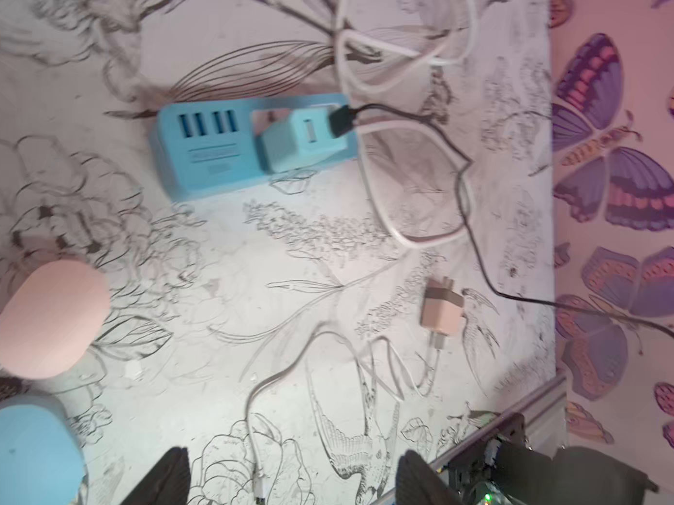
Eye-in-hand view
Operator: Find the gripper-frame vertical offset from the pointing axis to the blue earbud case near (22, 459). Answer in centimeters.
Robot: down by 5.4 cm
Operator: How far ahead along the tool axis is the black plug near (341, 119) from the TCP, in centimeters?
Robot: 14.6 cm
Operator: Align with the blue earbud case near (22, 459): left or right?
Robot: left
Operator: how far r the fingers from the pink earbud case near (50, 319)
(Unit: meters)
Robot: 0.144 m
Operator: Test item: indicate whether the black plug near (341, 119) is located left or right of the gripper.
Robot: right
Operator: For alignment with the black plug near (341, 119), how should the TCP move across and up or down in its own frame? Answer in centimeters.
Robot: right by 2.7 cm, then up by 8.2 cm
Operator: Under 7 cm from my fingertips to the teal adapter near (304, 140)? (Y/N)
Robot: N
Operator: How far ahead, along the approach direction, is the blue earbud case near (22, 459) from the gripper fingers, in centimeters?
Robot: 4.2 cm
